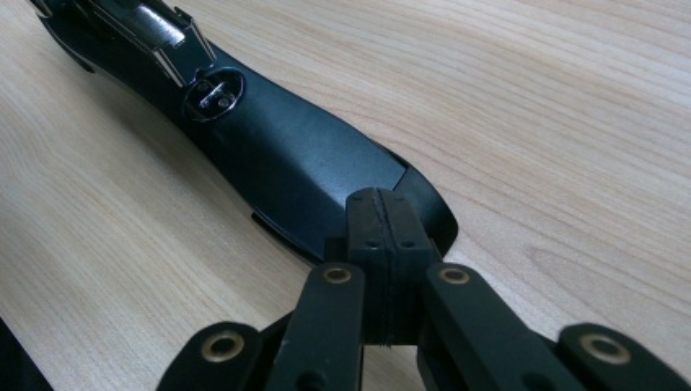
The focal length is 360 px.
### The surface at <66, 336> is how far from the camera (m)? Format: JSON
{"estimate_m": 0.129}

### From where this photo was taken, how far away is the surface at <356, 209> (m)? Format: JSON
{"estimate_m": 0.089}

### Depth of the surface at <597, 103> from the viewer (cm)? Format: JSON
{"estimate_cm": 14.0}

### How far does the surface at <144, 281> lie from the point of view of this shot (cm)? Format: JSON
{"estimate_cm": 13.3}

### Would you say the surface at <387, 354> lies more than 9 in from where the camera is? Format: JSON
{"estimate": false}

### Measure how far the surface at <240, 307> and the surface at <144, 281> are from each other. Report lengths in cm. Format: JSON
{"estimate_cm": 4.1}

